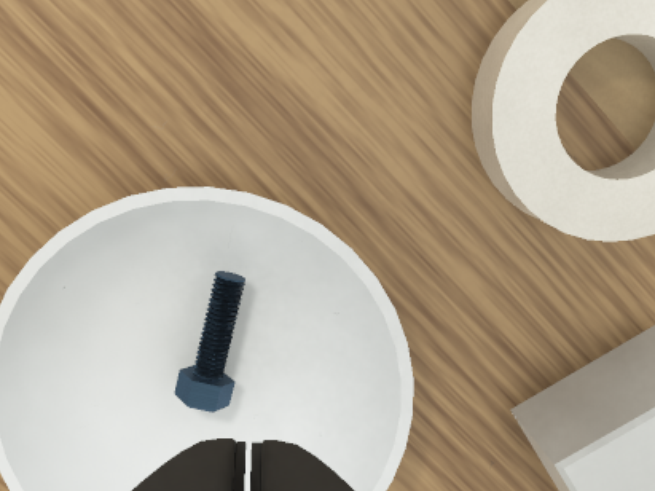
**Question:** Approach-axis distance from fingertips to the bolt at pixel (214, 348), please. Reply in plain English.
**Answer:** It's 0.077 metres.

**Question:** For the bowl at pixel (142, 324), what's the left/right correction for the gripper? Reply in plain English.
**Answer:** Estimate: 0.028 metres left.

**Question:** From the fingertips, how far forward (along the gripper axis) is the bowl at pixel (142, 324)? Reply in plain English.
**Answer:** Around 0.087 metres to go.

